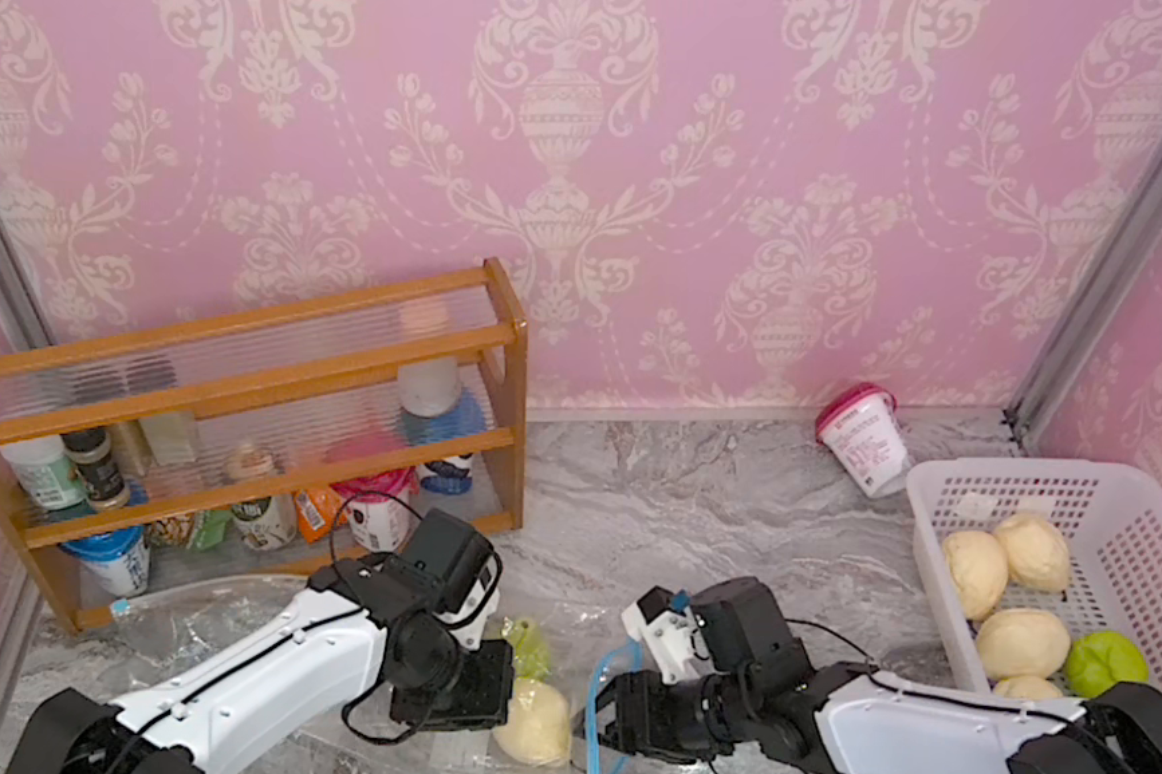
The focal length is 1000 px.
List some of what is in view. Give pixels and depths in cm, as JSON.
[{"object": "blue lid cup lower shelf", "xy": [117, 564], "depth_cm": 98.8}, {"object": "wooden shelf rack", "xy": [140, 461], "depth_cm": 95.4}, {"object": "pink lid yogurt cup", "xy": [862, 426], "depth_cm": 112.6}, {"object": "dark spice jar on shelf", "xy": [94, 454], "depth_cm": 89.1}, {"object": "blue white bottle on shelf", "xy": [437, 406], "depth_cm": 101.7}, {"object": "white green bottle on shelf", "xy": [43, 466], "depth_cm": 89.9}]
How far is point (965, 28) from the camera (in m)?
0.892
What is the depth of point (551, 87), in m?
0.929
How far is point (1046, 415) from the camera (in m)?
1.227
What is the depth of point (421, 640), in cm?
67.9
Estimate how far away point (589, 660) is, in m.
0.927
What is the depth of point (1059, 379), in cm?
118.3
